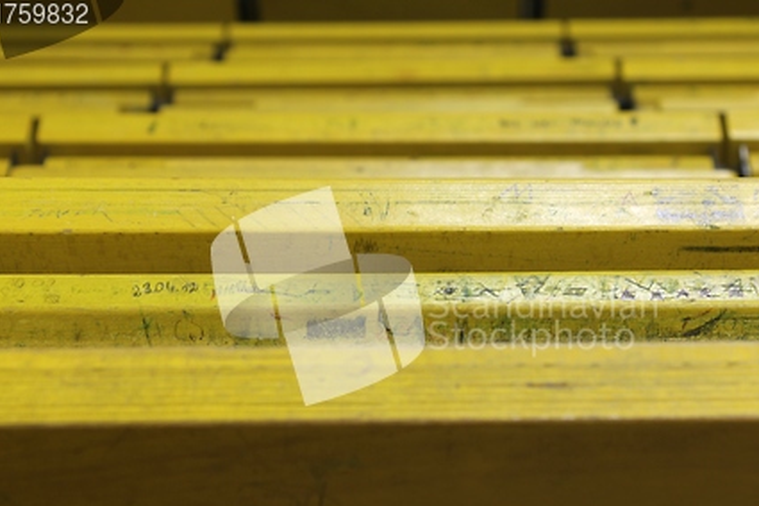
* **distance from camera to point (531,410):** 1.50 m
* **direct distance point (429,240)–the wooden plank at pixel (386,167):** 0.41 m
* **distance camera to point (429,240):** 1.70 m
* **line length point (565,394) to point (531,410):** 0.05 m
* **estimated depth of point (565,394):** 1.51 m
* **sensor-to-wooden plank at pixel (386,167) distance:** 2.08 m
